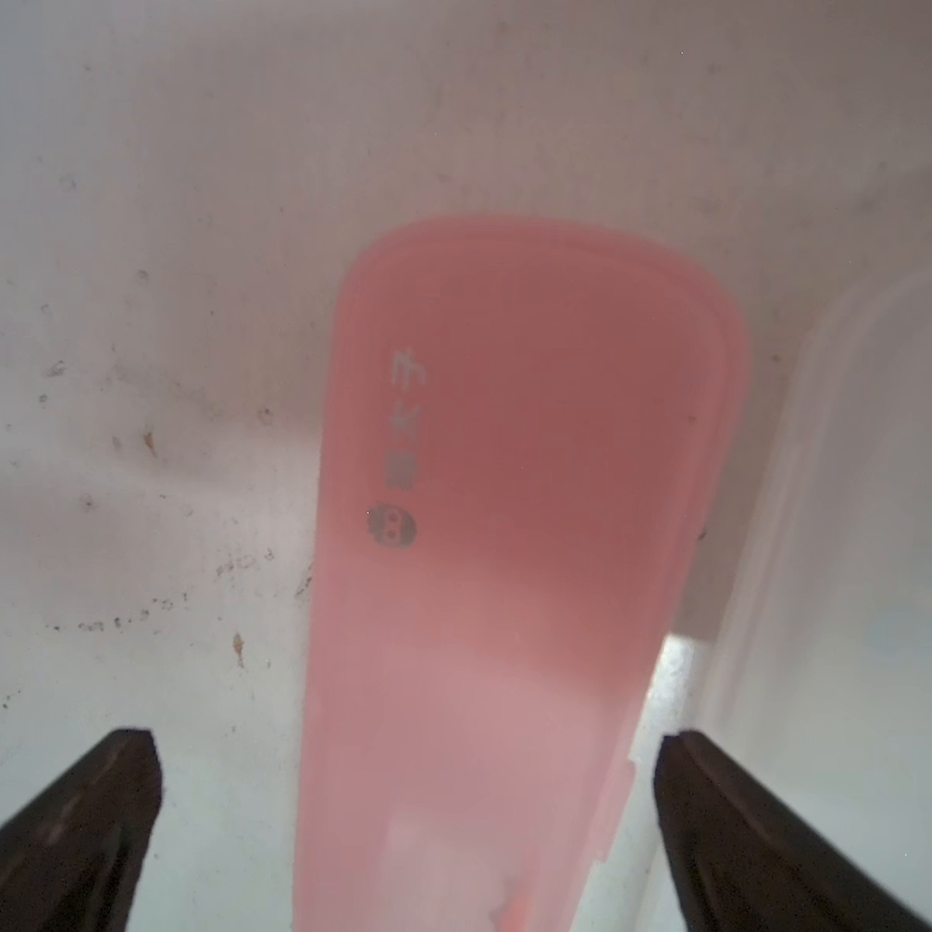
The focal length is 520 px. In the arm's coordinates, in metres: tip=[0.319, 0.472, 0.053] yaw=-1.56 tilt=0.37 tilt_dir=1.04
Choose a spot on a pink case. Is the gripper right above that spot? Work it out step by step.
Pink case: at (536, 390)
Going straight down, the gripper lands at: (468, 640)
Error right in the picture ≈ 0.012 m
Error up in the picture ≈ 0.059 m
Picture right, in the arm's axes = (cos(yaw), sin(yaw)) = (cos(-1.56), sin(-1.56)) = (0.011, -1.000)
Picture up, in the arm's axes = (-sin(yaw), cos(yaw)) = (1.000, 0.011)
Move = error right × picture right + error up × picture up = 0.012 × (0.011, -1.000) + 0.059 × (1.000, 0.011) = (0.059, -0.011) m
Goal = tip + move = (0.319, 0.472) + (0.059, -0.011) = (0.378, 0.461) m
Distance to move = √(0.059² + (-0.011)²) = 0.060 m
Lined up (within 0.02 m)? 0.060 ≥ 0.02, so no
